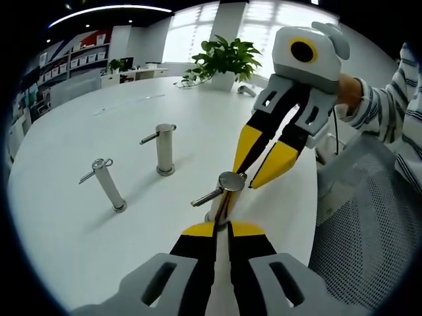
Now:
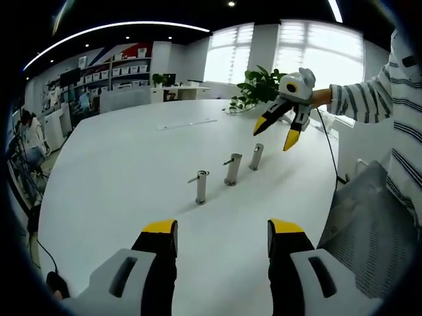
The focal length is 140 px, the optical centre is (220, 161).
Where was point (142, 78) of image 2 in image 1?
[99, 65]
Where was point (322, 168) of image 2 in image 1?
hidden
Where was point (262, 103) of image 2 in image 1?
[220, 73]
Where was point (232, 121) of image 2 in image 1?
[183, 95]
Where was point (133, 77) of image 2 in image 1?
[91, 66]
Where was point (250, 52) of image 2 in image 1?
[212, 30]
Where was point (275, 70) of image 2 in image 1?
[237, 40]
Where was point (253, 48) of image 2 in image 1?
[216, 26]
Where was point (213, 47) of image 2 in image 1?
[174, 27]
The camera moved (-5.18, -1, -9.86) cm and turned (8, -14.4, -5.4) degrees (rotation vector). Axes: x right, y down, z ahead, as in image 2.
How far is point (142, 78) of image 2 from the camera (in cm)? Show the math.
Match in image 1: (99, 65)
Lens distortion: too large to triangulate
Depth: about 360.4 cm
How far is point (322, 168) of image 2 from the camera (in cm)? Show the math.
Match in image 1: hidden, so can't triangulate
Depth: about 40.6 cm
